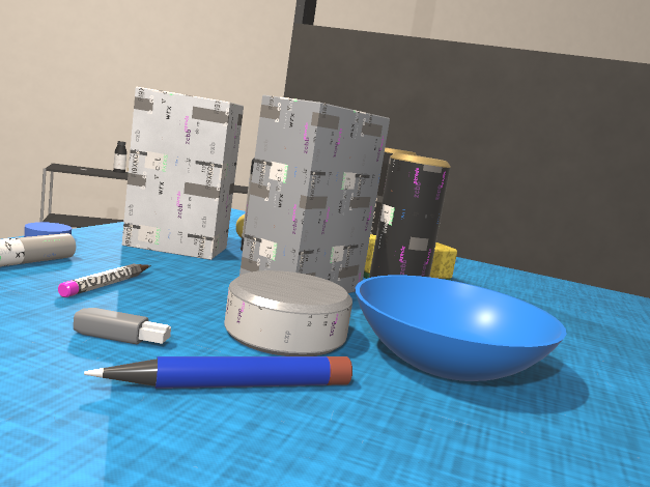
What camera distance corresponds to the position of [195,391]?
299 mm

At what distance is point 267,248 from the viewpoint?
1.534ft

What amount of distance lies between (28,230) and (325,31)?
2.103ft

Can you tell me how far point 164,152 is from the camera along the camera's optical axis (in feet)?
1.799

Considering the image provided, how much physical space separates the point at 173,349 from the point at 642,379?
336 mm

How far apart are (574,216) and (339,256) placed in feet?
1.829

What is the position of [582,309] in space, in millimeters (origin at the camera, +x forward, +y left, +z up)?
(592, -277, -71)

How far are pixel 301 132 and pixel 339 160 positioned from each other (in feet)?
0.136

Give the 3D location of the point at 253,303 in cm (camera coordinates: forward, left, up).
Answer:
(35.5, 4.4, -3.7)

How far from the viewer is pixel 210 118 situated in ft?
1.767

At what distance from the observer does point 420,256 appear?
0.474 metres

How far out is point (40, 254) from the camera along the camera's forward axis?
0.470m

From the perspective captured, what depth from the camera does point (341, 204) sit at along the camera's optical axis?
1.565 ft

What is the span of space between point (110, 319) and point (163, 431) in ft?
0.355

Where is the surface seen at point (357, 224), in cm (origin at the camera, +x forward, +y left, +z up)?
(50.3, -2.9, 1.7)

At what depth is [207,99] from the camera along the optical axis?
53.6 cm

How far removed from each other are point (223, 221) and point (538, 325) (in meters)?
0.331

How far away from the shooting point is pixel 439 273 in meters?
0.599
